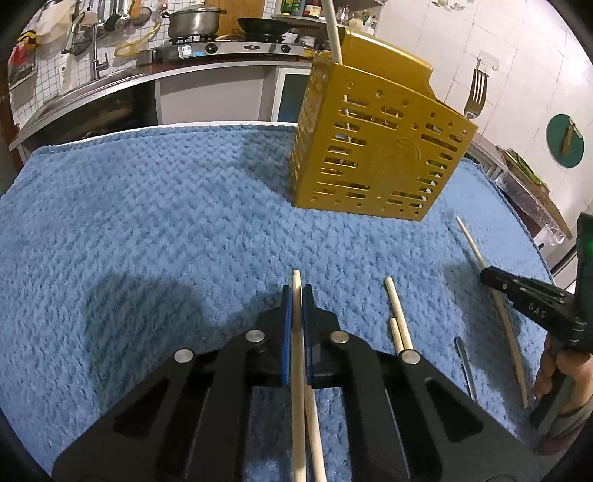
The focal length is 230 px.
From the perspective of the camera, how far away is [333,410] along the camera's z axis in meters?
0.106

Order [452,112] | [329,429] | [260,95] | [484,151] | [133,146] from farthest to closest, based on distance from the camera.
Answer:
[260,95], [484,151], [133,146], [452,112], [329,429]

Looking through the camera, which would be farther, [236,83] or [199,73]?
[236,83]

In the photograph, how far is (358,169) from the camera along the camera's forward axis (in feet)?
0.594

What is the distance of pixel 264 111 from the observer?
1100 mm

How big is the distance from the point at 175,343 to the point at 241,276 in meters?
0.065

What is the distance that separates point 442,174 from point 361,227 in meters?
0.101

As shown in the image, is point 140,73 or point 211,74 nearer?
point 140,73

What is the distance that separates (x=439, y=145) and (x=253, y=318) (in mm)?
204

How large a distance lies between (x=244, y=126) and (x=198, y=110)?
77.6 cm

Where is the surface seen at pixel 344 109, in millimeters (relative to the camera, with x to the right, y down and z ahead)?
(34, -88, 140)

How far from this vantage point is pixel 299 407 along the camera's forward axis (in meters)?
0.096

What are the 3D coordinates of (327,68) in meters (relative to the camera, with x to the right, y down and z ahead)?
(0.021, -0.113, 0.123)

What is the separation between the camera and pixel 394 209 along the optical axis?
0.220m

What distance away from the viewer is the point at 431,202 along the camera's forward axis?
8.57 inches

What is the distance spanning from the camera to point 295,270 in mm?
160

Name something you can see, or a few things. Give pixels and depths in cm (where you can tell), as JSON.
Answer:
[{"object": "pan", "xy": [265, 26]}, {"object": "sink", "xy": [74, 92]}, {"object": "fork", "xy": [476, 94]}, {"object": "gold perforated utensil holder", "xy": [374, 148], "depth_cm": 16.5}, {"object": "blue towel", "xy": [148, 207], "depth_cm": 17.3}, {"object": "wooden chopstick", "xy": [333, 33]}]

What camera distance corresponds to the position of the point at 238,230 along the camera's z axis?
0.178 m
